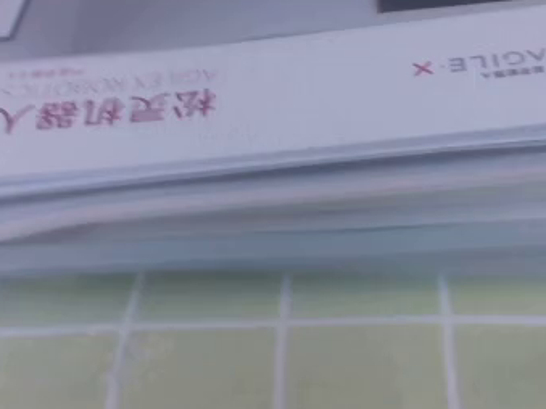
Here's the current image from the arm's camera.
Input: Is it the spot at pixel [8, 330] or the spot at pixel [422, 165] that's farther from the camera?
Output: The spot at pixel [8, 330].
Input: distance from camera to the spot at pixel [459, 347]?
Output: I'd estimate 10.9 inches.
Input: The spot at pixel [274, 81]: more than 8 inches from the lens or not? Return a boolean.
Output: True
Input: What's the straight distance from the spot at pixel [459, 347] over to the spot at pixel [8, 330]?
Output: My estimate is 5.4 inches.
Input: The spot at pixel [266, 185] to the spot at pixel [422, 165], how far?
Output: Best guess: 1.6 inches.
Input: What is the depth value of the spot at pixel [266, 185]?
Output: 10.3 inches or so.
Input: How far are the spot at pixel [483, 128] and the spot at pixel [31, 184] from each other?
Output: Roughly 4.8 inches.
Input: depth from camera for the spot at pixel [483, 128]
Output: Approximately 9.8 inches.
